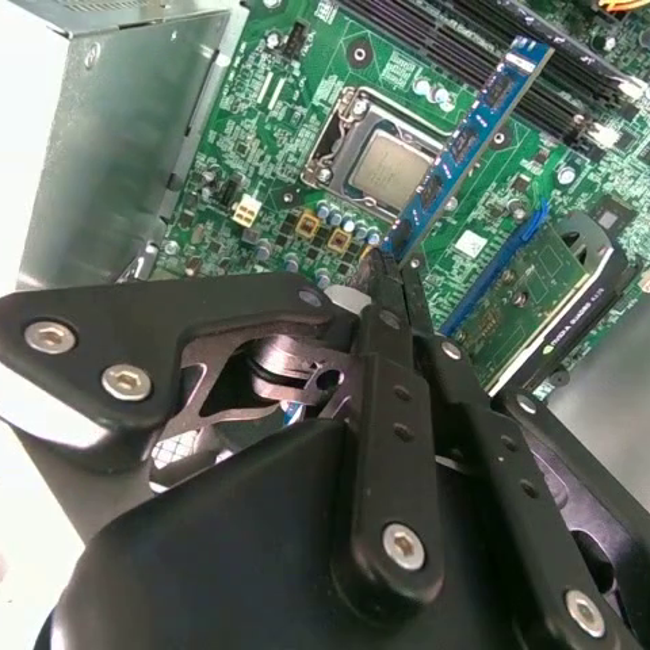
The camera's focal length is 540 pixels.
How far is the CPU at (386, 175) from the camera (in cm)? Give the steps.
True size ≈ 2.9 cm
Edge pixels: (374, 198), (404, 143)
Size in pixels = √((404 - 374)² + (198 - 143)²) = 63 px
Distance from the camera = focal length × true size / size in pixels = 540 × 2.9 / 63 = 24.9 cm
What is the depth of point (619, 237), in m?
0.275
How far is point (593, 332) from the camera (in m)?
0.306
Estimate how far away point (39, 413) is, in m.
0.069
